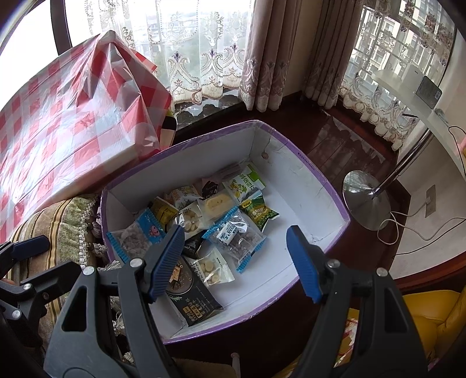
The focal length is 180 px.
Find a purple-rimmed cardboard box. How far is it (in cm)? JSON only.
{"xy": [320, 177], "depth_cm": 25.9}
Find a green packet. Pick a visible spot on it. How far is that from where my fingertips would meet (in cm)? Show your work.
Where the fingertips would meet: at (237, 230), depth ~ 12.9 cm
Green packet: at (259, 214), depth ~ 31.5 cm
Forward = object depth - fingertip depth = 31.5 - 12.9 = 18.6 cm
Right of the fingertips ~ 4.1 cm
Down from the fingertips ~ 2.2 cm
Straight-line distance = sqrt(forward**2 + right**2 + down**2) = sqrt(18.6**2 + 4.1**2 + 2.2**2) = 19.2 cm
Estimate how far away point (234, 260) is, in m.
0.276
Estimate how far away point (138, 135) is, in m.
0.240
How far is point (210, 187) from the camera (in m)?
0.348
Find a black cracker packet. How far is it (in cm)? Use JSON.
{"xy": [195, 302], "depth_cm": 21.6}
